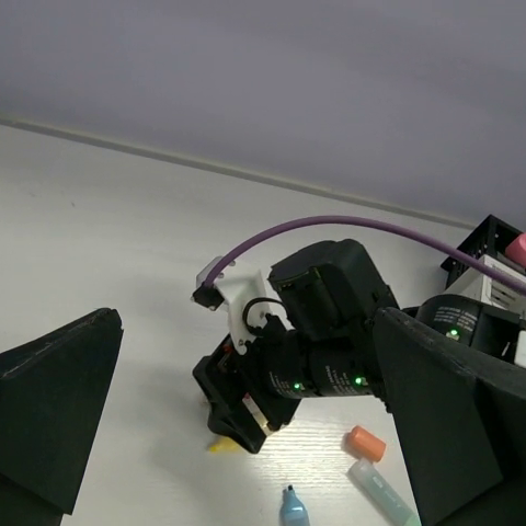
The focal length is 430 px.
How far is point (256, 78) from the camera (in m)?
0.648
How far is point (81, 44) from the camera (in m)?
0.594
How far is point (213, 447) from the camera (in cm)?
42.9
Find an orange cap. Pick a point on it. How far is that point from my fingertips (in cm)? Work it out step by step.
Where the fingertips would meet: pixel (246, 316), depth ≈ 14.9 cm
Orange cap: pixel (363, 443), depth ≈ 47.6 cm
Ahead = object depth - fingertip depth = 47.6 - 14.9 = 32.7 cm
Right of the fingertips ≈ 11.8 cm
Down from the fingertips ≈ 17.8 cm
Distance = √(ahead² + right² + down²) = √(32.7² + 11.8² + 17.8²) = 39.1 cm
